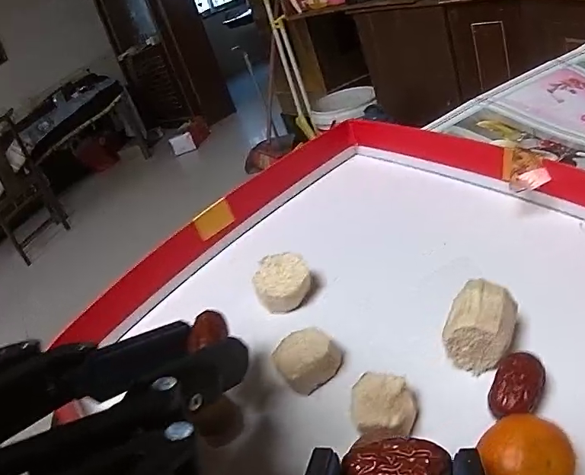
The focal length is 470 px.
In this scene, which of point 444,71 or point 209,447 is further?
point 444,71

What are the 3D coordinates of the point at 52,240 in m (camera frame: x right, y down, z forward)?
(-1.679, -0.066, 2.986)

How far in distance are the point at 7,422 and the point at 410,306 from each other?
0.173m

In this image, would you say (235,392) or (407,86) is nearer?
(235,392)

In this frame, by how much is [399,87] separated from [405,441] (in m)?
1.683

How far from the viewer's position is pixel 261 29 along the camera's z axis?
6.990 feet

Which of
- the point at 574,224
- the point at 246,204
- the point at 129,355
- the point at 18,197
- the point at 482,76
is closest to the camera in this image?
the point at 129,355

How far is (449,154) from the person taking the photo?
0.281 metres

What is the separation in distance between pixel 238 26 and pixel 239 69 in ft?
1.424

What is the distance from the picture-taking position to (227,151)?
293.9 centimetres

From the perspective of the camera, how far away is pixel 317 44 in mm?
2024

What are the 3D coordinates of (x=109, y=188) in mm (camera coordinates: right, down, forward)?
(-1377, -415, 3337)

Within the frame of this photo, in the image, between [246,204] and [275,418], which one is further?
[246,204]

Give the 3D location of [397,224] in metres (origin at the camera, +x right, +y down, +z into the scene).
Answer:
(0.059, -0.008, 0.260)

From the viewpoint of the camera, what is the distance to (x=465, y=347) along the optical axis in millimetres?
160

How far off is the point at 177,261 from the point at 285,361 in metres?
0.123

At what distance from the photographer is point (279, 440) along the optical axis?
171mm

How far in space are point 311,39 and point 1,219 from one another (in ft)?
7.812

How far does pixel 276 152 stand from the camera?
7.651 feet

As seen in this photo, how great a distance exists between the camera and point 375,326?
20.4 cm

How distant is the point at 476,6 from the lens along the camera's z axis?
1.261 m

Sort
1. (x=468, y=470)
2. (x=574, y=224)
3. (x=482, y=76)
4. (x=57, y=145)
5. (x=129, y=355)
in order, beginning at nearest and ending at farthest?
(x=468, y=470) < (x=129, y=355) < (x=574, y=224) < (x=482, y=76) < (x=57, y=145)

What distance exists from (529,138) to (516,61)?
1.239 metres
